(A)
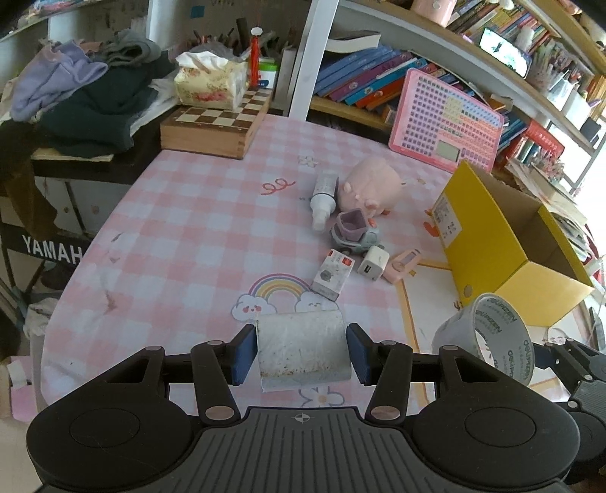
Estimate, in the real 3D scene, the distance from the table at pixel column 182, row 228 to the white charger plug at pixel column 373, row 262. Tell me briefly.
It's about 9 in.

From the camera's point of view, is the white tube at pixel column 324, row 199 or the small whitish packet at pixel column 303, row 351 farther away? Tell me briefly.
The white tube is further.

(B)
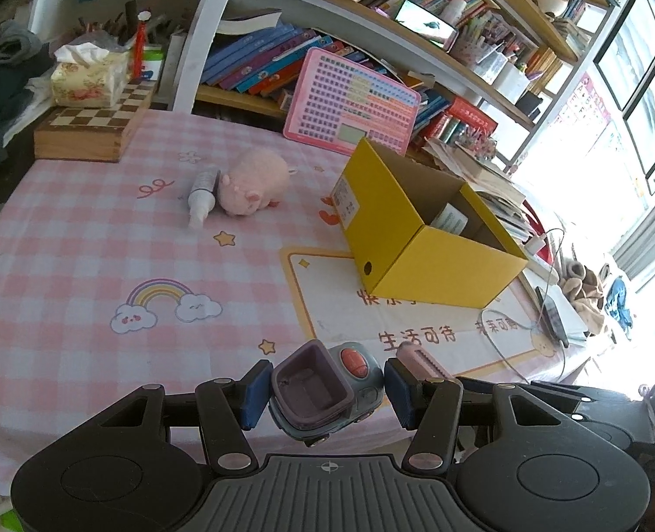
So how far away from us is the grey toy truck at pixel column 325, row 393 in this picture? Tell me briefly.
I'd estimate 5 in.

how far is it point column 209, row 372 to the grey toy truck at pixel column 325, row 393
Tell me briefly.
Close to 6 in.

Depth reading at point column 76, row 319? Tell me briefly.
Roughly 9 in.

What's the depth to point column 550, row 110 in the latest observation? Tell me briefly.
Around 30 in.

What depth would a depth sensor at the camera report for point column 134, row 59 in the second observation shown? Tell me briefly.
Roughly 18 in from the viewpoint.

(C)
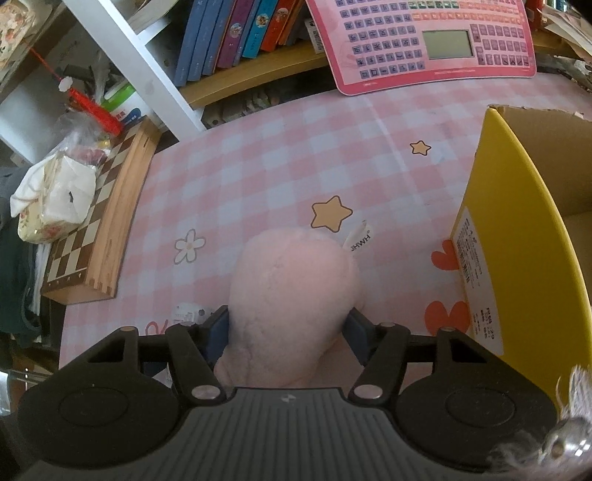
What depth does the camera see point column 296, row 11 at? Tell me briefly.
About 11 in from the camera.

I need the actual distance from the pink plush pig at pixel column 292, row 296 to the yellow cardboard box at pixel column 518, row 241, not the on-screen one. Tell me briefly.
Around 4 in.

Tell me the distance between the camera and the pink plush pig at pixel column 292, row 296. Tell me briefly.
Roughly 5 in.

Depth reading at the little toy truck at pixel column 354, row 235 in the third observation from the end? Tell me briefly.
Somewhere near 13 in.

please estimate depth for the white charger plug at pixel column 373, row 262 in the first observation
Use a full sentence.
The camera is 12 in from the white charger plug at pixel column 373, row 262 in the first observation.

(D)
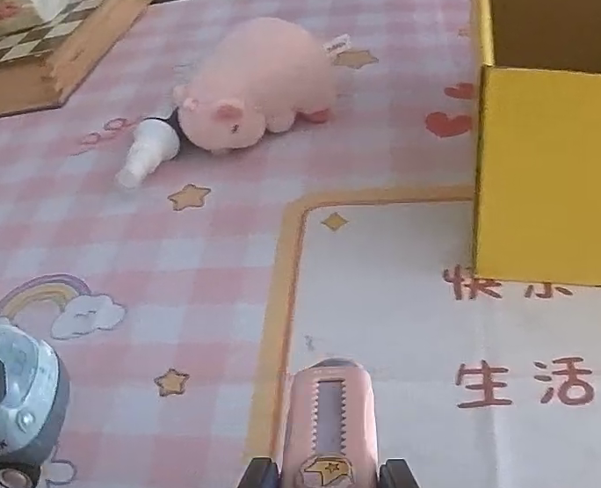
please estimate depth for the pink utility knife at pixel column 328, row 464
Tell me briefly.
It's roughly 5 in from the lens.

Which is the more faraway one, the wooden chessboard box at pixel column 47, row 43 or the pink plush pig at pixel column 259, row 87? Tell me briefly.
The wooden chessboard box is further away.

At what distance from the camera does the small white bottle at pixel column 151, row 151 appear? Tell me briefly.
Somewhere near 17 in.

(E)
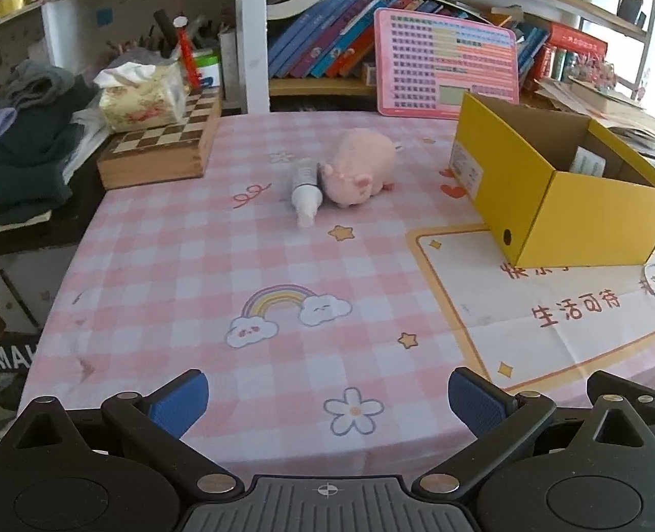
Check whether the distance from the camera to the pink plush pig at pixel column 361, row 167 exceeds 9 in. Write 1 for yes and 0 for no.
1

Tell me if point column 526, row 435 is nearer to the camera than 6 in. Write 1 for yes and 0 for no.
1

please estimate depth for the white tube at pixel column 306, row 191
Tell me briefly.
Maybe 16 in.

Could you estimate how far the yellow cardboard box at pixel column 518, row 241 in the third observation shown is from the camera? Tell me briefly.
About 3 in from the camera.

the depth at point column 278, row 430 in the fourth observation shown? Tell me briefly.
11 in or so.

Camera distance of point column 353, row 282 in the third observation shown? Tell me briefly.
Its depth is about 5 in.

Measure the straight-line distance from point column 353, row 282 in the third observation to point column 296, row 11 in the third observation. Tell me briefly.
I'd say 15 in.

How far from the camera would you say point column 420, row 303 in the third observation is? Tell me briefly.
I'd estimate 7 in.

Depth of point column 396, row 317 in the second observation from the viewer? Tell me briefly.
I'd estimate 16 in.

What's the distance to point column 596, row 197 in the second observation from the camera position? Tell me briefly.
I'd say 66 in.

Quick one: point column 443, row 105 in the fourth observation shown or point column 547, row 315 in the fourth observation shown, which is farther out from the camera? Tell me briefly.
point column 443, row 105 in the fourth observation shown

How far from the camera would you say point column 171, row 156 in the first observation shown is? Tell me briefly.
16 in, roughly.

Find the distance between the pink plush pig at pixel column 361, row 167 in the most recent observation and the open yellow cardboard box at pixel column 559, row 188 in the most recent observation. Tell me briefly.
It's about 8 in.

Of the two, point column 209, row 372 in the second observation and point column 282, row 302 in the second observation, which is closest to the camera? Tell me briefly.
Should be point column 209, row 372 in the second observation.

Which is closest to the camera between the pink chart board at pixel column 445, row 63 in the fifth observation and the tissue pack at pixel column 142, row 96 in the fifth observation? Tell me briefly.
The tissue pack sits closer.

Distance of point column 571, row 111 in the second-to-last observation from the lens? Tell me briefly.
Approximately 10 in.

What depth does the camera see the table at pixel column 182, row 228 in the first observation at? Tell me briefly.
It's 12 in away.

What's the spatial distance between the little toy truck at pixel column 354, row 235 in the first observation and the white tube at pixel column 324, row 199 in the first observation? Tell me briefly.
Roughly 3 in in a straight line.

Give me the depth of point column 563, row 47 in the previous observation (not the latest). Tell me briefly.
Somewhere near 17 in.

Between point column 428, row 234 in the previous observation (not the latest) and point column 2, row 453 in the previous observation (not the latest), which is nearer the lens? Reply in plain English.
Point column 2, row 453 in the previous observation (not the latest), I think.

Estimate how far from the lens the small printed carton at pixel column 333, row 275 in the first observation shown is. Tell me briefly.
Approximately 12 in.

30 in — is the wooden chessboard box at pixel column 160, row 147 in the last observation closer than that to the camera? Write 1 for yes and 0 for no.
1

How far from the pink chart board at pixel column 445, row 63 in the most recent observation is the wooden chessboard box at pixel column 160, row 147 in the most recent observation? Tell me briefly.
21 in or so.

